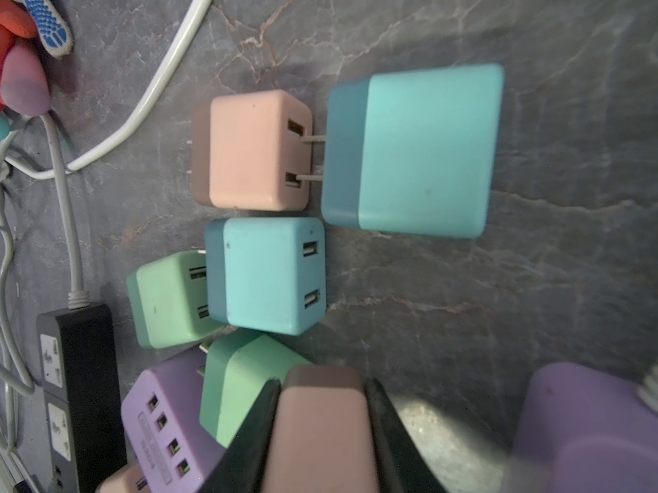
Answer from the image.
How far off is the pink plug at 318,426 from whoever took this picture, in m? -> ~0.073 m
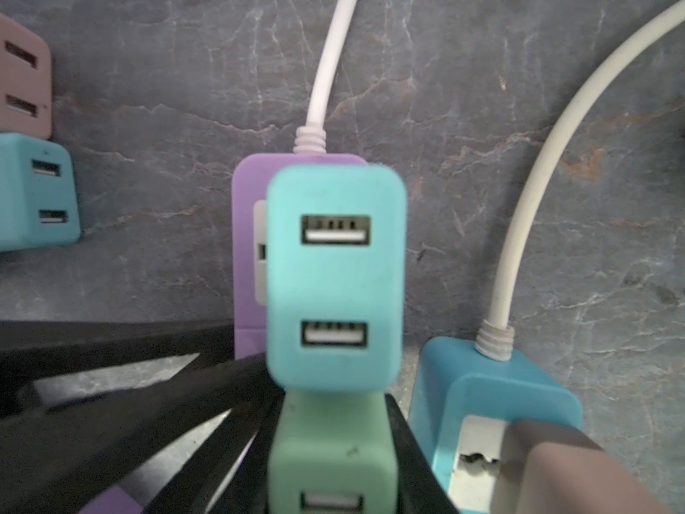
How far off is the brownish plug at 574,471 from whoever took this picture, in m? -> ~0.084 m
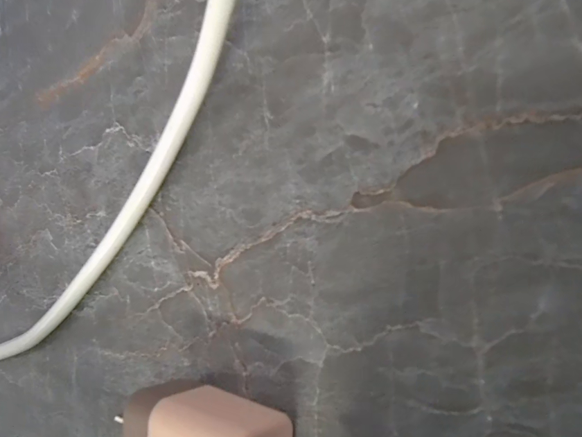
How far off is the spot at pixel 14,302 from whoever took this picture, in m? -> ~0.231 m
